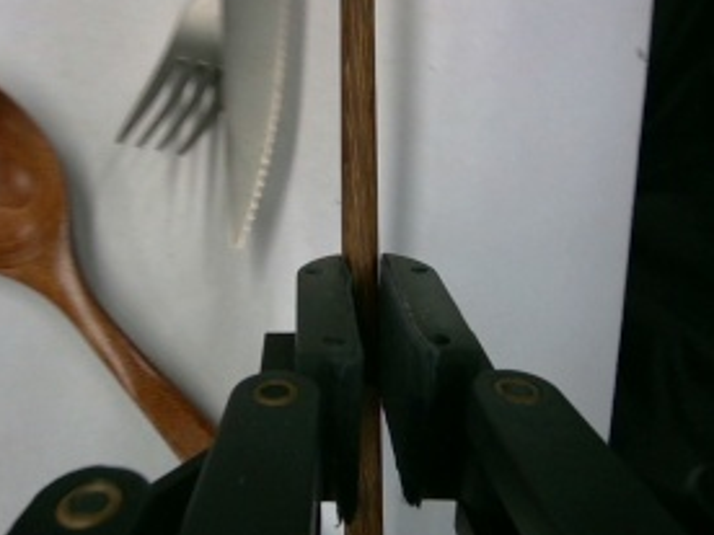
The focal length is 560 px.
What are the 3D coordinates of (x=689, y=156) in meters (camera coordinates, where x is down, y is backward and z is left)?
(-0.041, -0.213, -0.121)

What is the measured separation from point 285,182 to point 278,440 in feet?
0.360

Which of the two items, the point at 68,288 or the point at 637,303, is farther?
the point at 637,303

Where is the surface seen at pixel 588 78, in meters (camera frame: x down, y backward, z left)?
(-0.056, -0.170, -0.068)

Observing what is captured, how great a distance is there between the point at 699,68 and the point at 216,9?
0.565 feet

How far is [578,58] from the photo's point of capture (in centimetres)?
17.1

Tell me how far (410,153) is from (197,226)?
0.211ft

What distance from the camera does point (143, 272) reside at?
155mm

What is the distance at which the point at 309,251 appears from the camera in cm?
15.9

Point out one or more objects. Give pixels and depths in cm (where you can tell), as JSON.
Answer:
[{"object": "knife", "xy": [254, 71], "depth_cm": 14.9}, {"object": "fork", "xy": [179, 76], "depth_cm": 16.0}, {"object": "wooden chopstick", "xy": [358, 122]}]

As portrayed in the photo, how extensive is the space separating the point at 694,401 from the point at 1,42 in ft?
0.831

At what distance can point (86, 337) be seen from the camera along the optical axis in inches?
5.59

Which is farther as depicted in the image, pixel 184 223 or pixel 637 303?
pixel 637 303

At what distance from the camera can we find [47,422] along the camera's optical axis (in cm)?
14.9

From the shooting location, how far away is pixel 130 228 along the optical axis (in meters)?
0.156

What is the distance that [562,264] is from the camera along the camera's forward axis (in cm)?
16.5

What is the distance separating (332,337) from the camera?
7.8 centimetres
